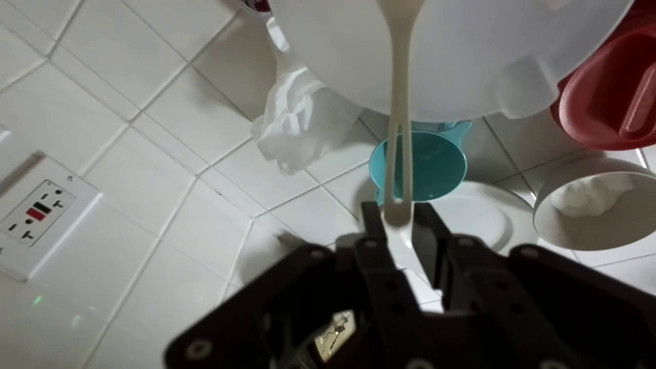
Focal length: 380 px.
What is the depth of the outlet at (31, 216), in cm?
36.9
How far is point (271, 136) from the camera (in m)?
0.408
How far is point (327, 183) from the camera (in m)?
0.511
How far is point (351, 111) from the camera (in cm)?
40.7
